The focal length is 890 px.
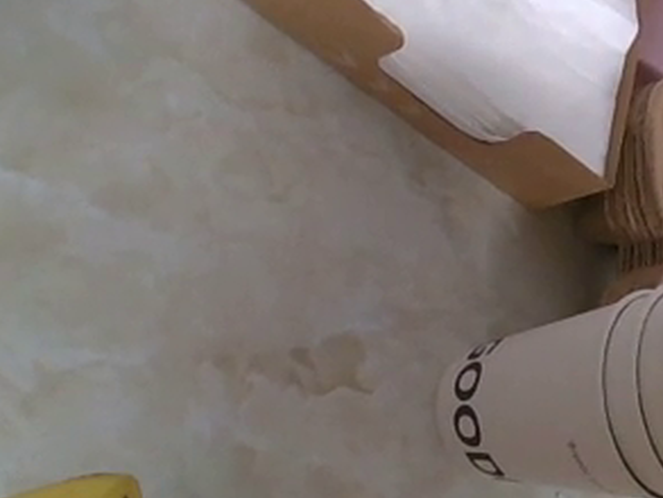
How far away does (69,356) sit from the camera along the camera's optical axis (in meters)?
0.336

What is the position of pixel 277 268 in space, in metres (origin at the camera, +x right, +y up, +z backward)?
(-0.023, -0.008, -0.393)

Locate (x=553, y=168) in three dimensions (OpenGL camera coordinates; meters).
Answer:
(0.115, 0.041, -0.450)

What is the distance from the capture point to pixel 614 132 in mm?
468

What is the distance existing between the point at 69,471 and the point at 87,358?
4.0 centimetres

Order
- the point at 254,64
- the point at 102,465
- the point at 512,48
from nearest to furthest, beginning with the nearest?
the point at 102,465 → the point at 254,64 → the point at 512,48

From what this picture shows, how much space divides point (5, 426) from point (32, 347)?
0.028 meters

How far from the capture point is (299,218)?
1.329 ft

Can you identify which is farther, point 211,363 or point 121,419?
point 211,363

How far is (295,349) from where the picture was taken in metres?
0.391

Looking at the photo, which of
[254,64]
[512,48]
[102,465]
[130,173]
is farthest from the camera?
[512,48]

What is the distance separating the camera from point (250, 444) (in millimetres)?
370

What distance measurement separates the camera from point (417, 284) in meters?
0.437

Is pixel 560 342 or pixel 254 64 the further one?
pixel 254 64

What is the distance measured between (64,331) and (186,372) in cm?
5.0

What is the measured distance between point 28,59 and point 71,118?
0.027 metres

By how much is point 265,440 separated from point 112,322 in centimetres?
8.0

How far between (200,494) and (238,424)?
0.031 metres

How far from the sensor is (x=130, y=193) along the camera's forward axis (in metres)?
0.361

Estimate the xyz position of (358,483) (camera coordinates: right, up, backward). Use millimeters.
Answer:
(13, -102, -396)

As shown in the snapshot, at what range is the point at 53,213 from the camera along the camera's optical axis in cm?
34.2

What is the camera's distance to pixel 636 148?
0.458 metres

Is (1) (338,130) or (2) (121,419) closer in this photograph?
(2) (121,419)
